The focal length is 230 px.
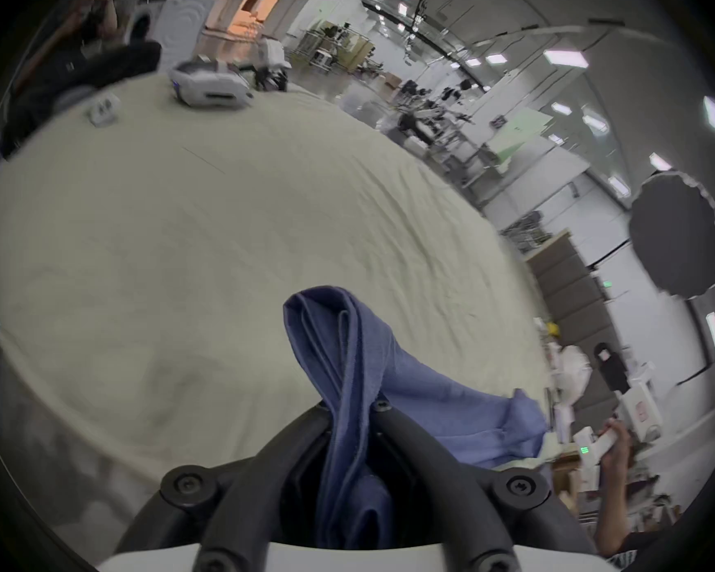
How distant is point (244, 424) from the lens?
17.6 centimetres

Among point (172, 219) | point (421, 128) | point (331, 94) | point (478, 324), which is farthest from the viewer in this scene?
point (421, 128)

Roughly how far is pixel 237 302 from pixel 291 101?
0.74 m

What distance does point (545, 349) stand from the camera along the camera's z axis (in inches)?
30.10

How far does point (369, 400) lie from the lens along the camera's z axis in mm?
90

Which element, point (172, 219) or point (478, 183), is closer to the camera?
point (172, 219)

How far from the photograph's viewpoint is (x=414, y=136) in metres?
3.05

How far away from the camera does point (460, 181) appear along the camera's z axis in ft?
12.12

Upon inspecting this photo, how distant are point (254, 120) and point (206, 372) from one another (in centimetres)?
54.1

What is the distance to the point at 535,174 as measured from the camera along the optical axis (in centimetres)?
241.0

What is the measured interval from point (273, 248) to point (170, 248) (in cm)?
13.4

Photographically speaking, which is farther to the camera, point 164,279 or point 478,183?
point 478,183

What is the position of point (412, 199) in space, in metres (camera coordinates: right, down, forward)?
(0.161, -0.253, 0.640)

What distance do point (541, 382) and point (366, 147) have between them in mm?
1009

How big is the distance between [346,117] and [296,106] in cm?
25.8

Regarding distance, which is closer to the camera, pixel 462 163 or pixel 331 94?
pixel 331 94

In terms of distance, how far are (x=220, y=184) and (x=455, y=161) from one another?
553.4 cm

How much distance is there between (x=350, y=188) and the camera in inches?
18.58

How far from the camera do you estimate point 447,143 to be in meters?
3.60

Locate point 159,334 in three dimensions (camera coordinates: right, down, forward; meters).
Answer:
(-0.191, 0.046, 0.168)

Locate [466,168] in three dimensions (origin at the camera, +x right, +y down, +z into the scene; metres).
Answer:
(2.331, -2.523, 4.228)

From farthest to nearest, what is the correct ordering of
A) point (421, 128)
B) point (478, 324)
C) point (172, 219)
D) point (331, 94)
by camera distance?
1. point (421, 128)
2. point (331, 94)
3. point (478, 324)
4. point (172, 219)

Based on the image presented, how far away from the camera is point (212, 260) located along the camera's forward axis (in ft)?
0.77
